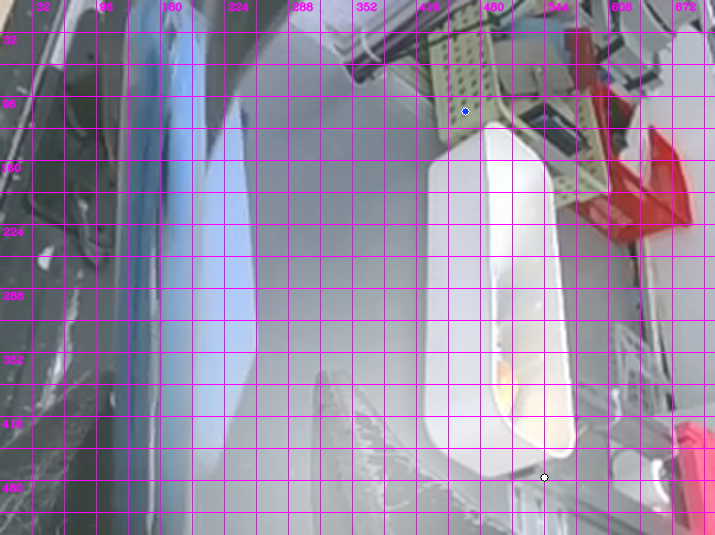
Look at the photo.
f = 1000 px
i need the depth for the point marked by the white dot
910 millimeters
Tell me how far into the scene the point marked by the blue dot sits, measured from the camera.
1030 millimeters
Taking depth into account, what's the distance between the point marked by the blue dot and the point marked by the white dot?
371 millimeters
